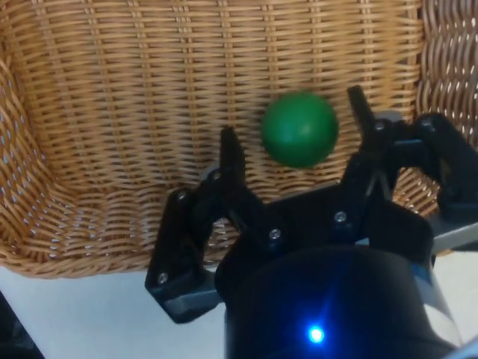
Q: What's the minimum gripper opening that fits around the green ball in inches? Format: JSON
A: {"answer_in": 1.7}
